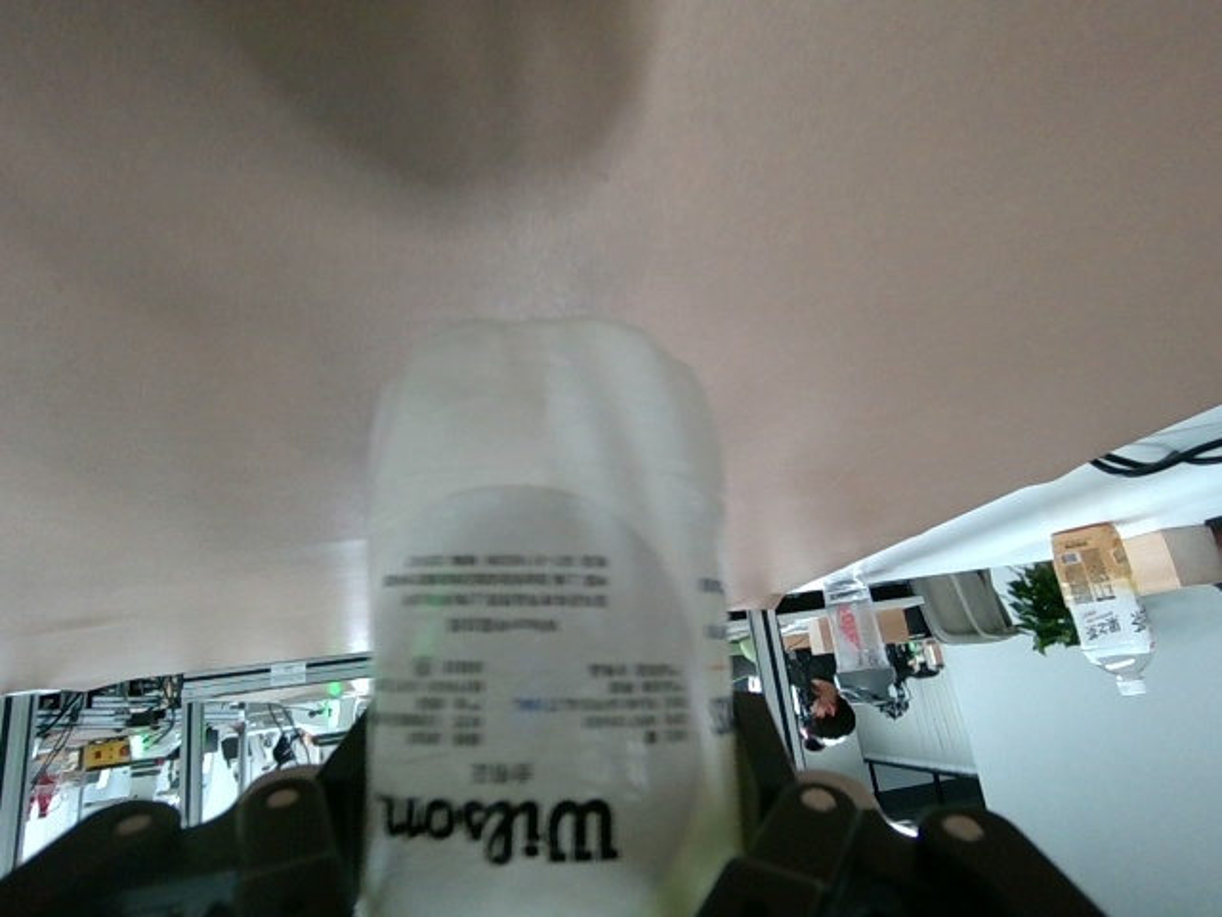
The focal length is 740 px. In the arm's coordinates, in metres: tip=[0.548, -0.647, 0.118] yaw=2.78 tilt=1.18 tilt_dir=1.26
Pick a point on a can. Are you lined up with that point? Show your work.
Can: at (543, 629)
Going straight down, the gripper lands at: (510, 242)
Gap right in the image ~ 0.001 m
Gap up in the image ~ 0.053 m, ignoring height (the point only appears below the landing spot because of the viewpoint)
Image right, in the arm's axes = (cos(yaw), sin(yaw)) = (cos(2.78), sin(2.78)) = (-0.935, 0.354)
Image up, in the arm's axes = (-sin(yaw), cos(yaw)) = (-0.354, -0.935)
Move = gap right * image right + gap up * image up = 0.001 * (-0.935, 0.354) + 0.053 * (-0.354, -0.935) = (-0.020, -0.049) m
Goal = tip + move = (0.548, -0.647) + (-0.020, -0.049) = (0.528, -0.696) m
Distance to move = sqrt((-0.020)**2 + (-0.049)**2) = 0.053 m
Lined up (within 0.02 m)? 0.053 >= 0.02, so no
